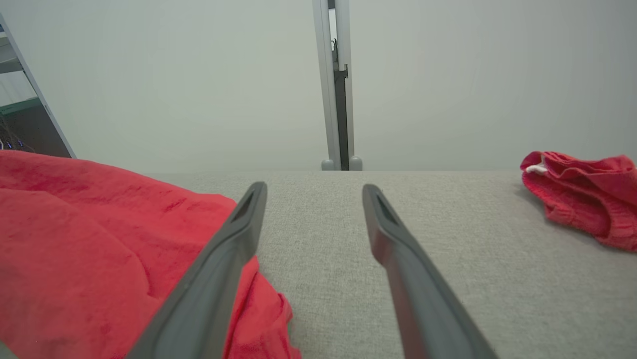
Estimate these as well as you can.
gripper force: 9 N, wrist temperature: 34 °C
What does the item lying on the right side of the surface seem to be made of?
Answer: It seems to be made of soft fabric.
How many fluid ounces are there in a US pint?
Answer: 16 fluid ounces
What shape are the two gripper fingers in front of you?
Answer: They are long and narrow, tapering towards rounded tips.
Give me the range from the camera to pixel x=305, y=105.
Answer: about 674 mm
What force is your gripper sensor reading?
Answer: The gripper force sensor reads 9 N.
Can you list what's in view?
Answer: Red cloths, grey surface, pale panels, metal frame, gripper fingers
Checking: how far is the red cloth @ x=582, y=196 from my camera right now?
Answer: about 230 mm
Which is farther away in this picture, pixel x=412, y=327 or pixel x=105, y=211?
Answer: pixel x=105, y=211
